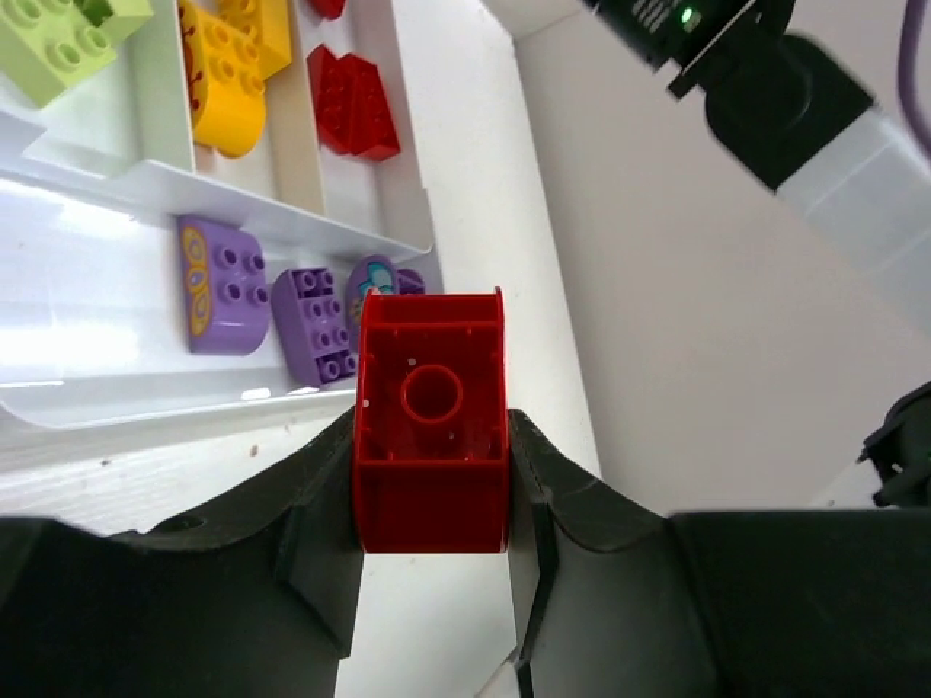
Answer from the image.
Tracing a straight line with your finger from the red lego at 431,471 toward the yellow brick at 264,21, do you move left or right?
Left
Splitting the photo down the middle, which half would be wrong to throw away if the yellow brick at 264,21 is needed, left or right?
Left
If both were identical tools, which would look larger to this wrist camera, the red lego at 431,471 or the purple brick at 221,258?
The red lego
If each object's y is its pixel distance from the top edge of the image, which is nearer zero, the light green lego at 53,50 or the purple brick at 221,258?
The light green lego
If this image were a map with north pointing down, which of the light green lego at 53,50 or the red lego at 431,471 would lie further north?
The red lego
